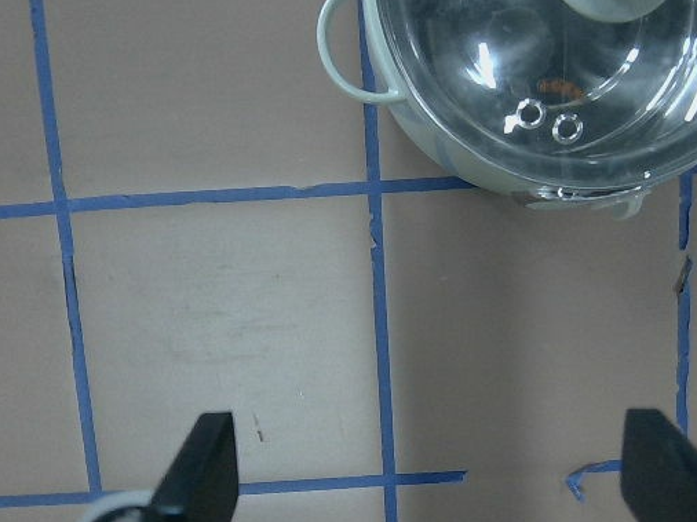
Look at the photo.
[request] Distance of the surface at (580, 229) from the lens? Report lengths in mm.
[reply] 487 mm
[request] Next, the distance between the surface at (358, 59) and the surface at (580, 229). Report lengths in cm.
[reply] 21 cm
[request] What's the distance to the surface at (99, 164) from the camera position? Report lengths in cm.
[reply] 49 cm
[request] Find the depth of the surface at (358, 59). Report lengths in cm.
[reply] 48 cm
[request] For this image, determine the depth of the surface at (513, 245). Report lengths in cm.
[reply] 49 cm
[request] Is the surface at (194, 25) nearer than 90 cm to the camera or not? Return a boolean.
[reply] True
